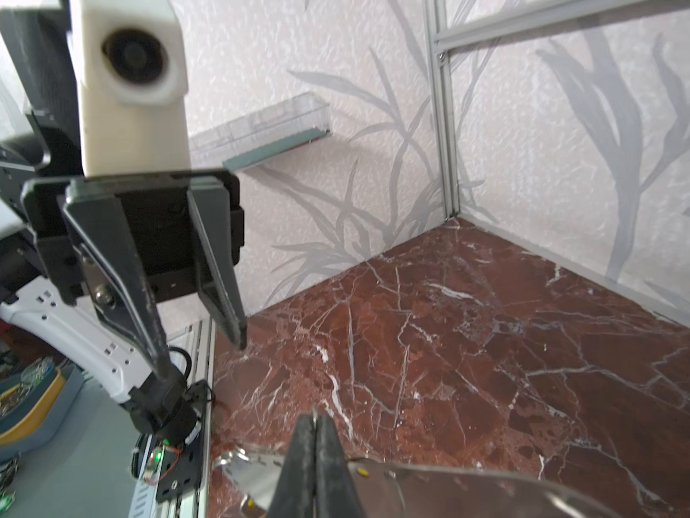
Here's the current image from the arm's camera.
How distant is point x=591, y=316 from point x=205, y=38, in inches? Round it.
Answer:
Roughly 32 inches.
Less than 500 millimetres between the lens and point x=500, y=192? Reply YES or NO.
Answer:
NO.
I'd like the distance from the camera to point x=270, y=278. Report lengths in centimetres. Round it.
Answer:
Roughly 79 centimetres.
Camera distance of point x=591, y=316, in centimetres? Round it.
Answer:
Roughly 50 centimetres.
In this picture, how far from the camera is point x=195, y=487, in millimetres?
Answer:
Roughly 419 millimetres.
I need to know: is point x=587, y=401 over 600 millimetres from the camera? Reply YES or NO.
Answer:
NO.
